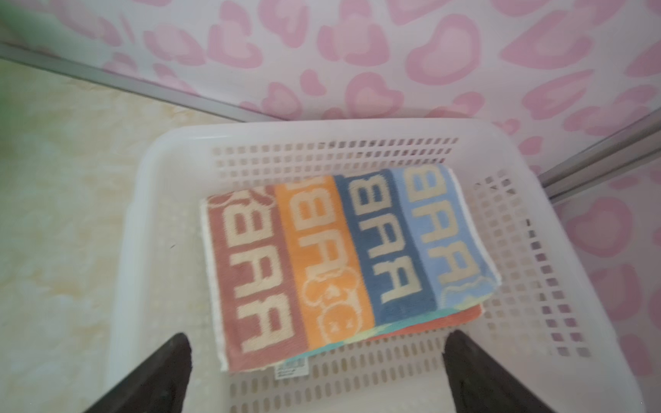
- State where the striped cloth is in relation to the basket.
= Inside the basket
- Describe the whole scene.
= A white plastic basket with many small holes sits on a pale, mottled surface beside panels covered in pink hearts. Inside it lies a folded cloth with brown, orange, dark blue and light blue stripes, pale lettering and a cartoon animal face. Two dark gripper fingers show at the bottom of the view.
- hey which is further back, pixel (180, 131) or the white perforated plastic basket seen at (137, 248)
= pixel (180, 131)
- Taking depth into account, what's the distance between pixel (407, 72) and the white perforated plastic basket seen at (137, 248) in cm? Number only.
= 30.0
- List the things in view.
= A white perforated basket, a folded multicoloured cloth with a small white tag, pink heart-patterned panels, a pale mottled surface and two dark gripper fingers.
